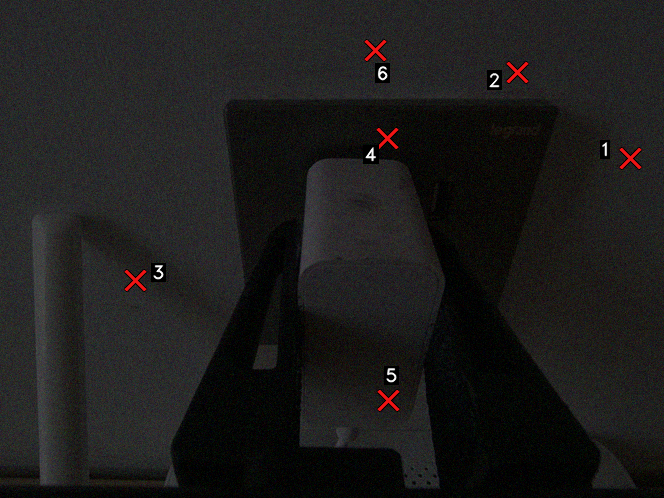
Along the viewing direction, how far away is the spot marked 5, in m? 0.117 metres
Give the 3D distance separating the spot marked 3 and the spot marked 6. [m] 0.116 metres
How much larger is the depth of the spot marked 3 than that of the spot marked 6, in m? 0.048 metres
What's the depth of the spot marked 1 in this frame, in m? 0.133 metres
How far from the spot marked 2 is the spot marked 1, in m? 0.045 metres
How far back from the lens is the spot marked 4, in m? 0.123 metres
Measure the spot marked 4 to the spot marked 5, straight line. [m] 0.070 metres
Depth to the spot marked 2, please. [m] 0.120 metres
